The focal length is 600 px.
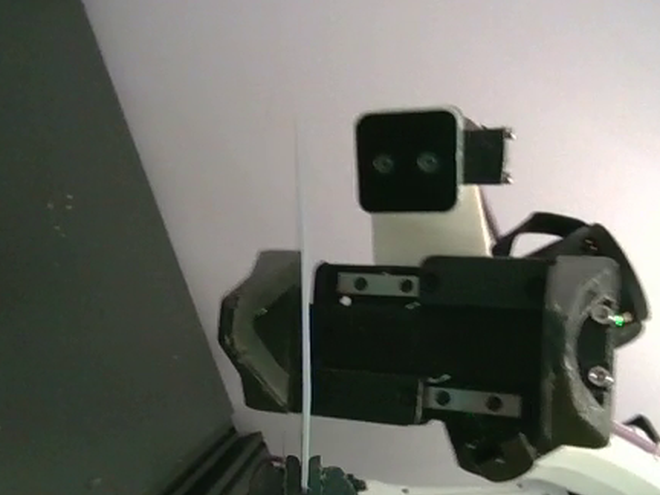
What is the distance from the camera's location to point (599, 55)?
765 millimetres

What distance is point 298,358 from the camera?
0.738ft

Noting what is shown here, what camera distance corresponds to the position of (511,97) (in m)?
0.78

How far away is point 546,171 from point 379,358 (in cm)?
59.6

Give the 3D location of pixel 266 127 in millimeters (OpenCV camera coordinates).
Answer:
(-86, -161, 820)

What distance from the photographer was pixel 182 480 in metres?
0.54

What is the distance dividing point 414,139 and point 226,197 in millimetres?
604

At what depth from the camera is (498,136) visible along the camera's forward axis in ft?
0.81

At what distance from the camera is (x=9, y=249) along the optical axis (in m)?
0.42

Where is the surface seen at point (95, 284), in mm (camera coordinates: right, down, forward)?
(-207, 33, 518)

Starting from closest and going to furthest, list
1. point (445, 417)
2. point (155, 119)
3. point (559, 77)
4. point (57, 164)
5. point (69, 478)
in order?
point (445, 417), point (69, 478), point (57, 164), point (559, 77), point (155, 119)

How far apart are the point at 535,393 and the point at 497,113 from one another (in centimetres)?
60.8

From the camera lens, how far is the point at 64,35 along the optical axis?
0.67 m

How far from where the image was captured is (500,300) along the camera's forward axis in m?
0.23

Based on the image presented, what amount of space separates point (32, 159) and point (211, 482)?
353mm

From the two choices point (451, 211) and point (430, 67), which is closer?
point (451, 211)

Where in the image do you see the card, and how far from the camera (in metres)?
[303,300], 0.226 metres

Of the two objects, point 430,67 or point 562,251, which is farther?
point 430,67
